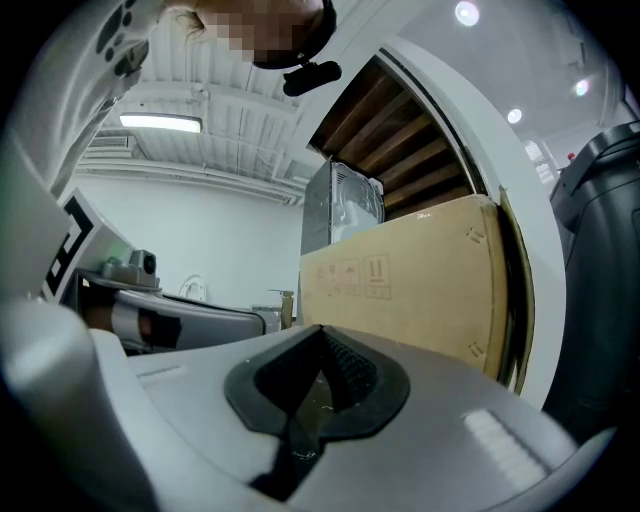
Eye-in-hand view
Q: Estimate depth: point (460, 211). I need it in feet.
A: 0.4 feet.
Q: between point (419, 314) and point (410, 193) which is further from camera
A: Point (410, 193).
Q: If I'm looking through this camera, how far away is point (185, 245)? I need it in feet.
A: 6.1 feet.
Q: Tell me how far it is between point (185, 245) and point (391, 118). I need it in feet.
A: 10.1 feet.
